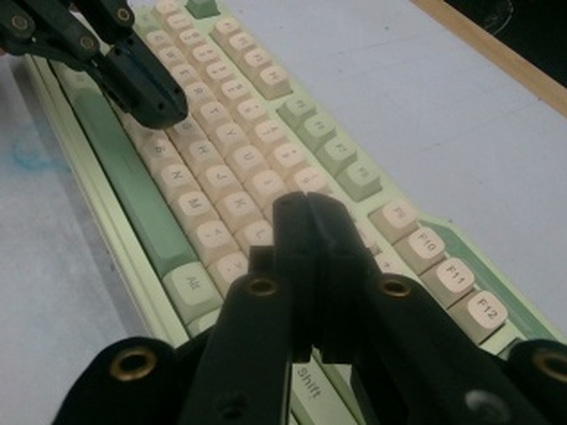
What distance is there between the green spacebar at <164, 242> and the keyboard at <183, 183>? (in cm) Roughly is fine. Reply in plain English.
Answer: The distance of the green spacebar at <164, 242> from the keyboard at <183, 183> is about 3 cm.
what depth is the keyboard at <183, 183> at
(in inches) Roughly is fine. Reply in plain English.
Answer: The keyboard at <183, 183> is at a depth of 7 in.
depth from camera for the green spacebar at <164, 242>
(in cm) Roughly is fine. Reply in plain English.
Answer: The green spacebar at <164, 242> sits 17 cm from the camera.
